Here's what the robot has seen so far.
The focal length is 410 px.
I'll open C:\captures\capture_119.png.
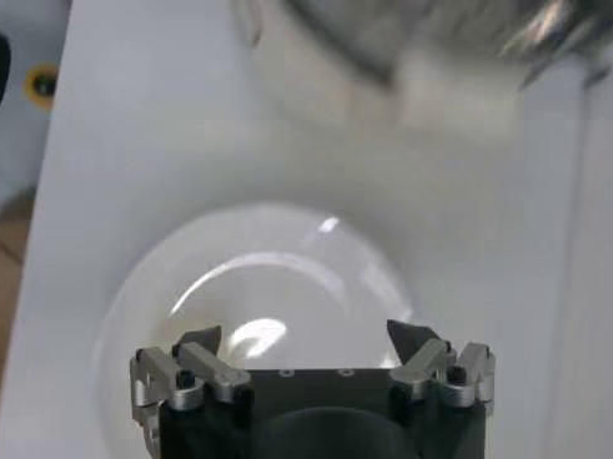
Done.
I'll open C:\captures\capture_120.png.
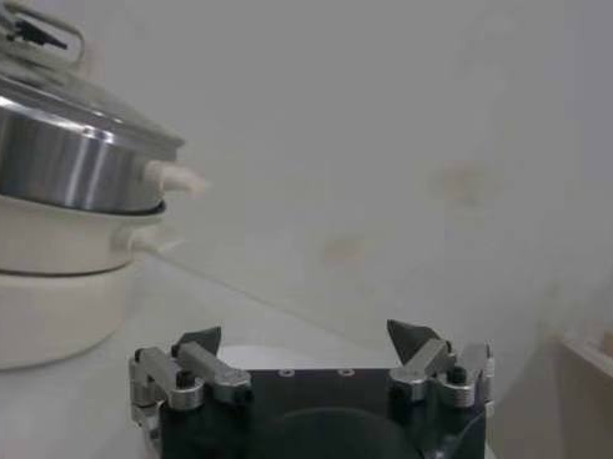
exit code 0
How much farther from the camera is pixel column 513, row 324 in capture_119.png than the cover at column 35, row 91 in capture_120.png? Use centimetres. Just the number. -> 23.2
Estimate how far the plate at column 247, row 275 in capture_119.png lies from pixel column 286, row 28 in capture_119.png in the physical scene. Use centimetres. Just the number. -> 22.1
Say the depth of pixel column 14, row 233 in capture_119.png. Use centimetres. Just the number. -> 98.1
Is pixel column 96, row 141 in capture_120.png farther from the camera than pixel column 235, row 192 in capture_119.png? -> No.
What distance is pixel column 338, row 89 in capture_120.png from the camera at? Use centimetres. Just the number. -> 66.7
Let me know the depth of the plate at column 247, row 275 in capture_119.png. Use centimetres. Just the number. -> 40.3
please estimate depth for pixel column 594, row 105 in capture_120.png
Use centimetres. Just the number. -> 65.1
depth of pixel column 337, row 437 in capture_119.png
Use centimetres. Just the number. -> 13.0
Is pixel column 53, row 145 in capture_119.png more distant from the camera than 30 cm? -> Yes.
